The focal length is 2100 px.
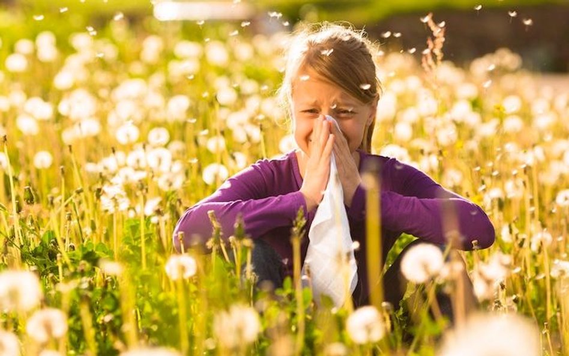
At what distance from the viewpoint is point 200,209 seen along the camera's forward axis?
17.0 ft

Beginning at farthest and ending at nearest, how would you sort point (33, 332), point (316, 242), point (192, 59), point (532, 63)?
point (532, 63) > point (192, 59) > point (316, 242) > point (33, 332)

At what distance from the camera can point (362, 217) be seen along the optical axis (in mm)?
5211

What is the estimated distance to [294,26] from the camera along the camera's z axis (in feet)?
81.1

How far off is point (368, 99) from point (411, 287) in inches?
21.2

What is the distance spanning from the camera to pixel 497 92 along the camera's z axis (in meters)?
13.2

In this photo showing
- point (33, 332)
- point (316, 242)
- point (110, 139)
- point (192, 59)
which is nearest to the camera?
point (33, 332)

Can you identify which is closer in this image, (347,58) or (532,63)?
(347,58)

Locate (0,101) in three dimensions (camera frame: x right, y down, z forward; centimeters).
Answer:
(-134, -36, 991)

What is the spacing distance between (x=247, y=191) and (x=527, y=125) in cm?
581

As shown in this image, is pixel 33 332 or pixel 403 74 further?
pixel 403 74

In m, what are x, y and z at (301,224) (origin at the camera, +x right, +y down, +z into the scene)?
(0.03, 0.09, 4.04)

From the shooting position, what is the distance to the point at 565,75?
21.1m

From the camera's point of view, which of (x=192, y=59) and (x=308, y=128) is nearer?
(x=308, y=128)

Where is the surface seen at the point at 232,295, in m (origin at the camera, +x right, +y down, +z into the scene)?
(-0.11, 0.24, 4.25)

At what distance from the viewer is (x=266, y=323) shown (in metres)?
4.07

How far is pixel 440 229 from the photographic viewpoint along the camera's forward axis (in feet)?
17.0

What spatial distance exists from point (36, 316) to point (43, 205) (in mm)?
3525

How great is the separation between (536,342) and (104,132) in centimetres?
432

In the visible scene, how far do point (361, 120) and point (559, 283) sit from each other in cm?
73

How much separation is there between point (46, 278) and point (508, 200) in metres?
2.71

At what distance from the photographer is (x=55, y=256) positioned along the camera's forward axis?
5145mm

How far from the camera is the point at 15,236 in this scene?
207 inches
